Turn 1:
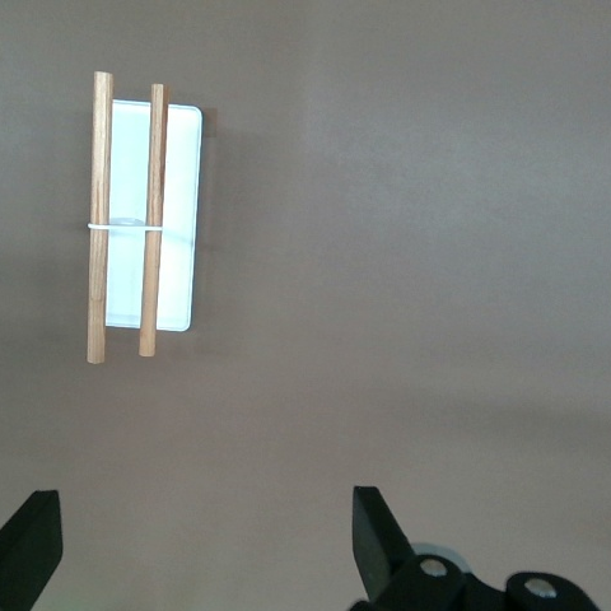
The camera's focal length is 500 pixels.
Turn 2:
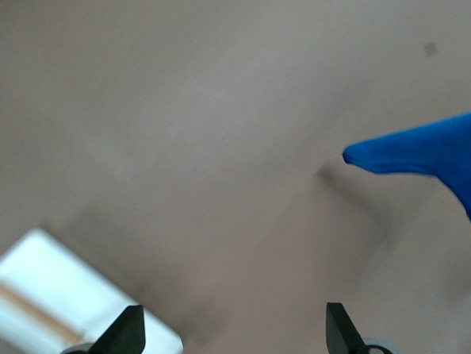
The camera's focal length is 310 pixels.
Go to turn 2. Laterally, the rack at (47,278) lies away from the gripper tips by twenty-five centimetres to the left.
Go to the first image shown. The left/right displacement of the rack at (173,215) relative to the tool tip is six centimetres to the left.
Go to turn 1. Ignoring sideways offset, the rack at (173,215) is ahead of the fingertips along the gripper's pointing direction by thirty-eight centimetres.
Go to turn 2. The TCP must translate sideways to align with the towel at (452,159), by twenty-three centimetres to the right.
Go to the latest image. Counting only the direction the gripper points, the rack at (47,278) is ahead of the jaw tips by twenty centimetres.
